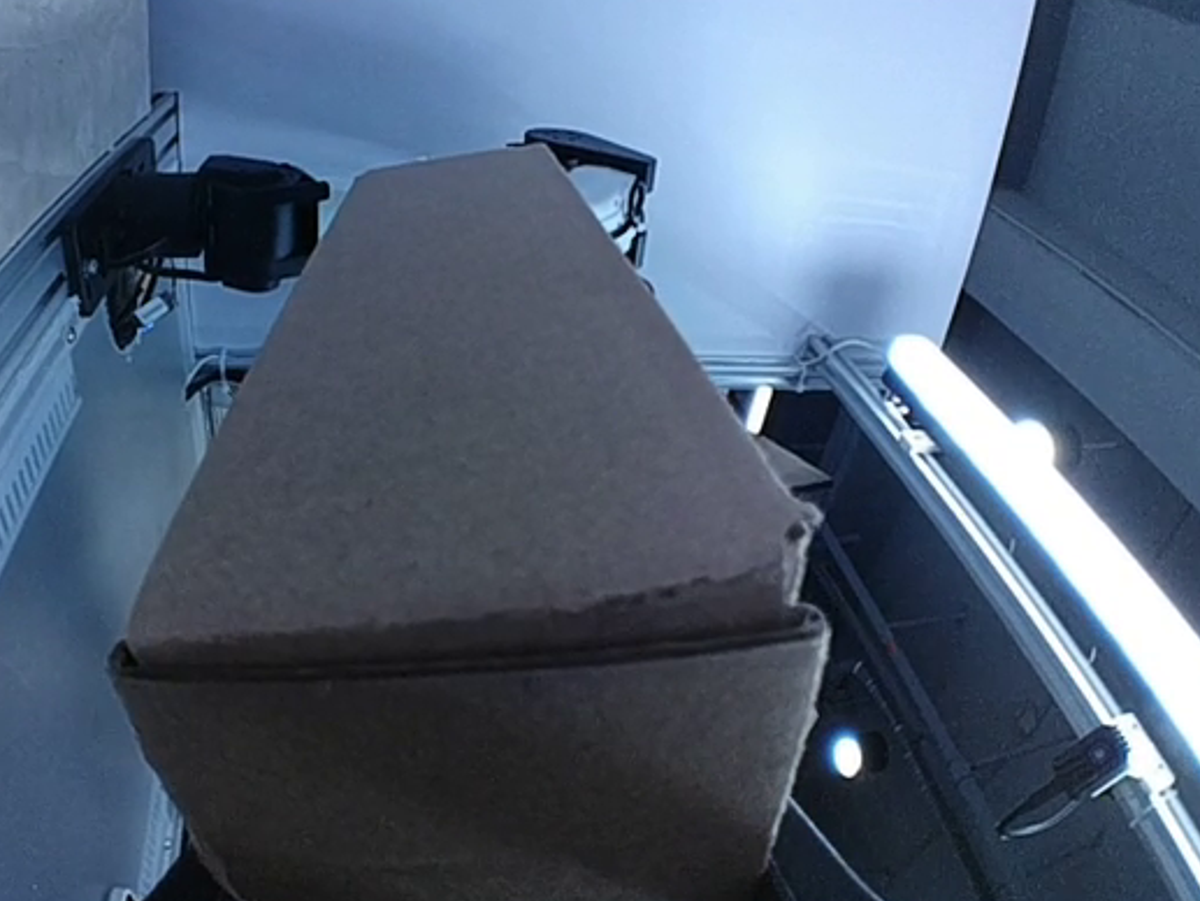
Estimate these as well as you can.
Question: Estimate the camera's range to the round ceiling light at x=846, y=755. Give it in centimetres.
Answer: 296.9 cm

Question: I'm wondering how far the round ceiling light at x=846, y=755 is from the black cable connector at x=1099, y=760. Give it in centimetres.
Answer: 311.0 cm

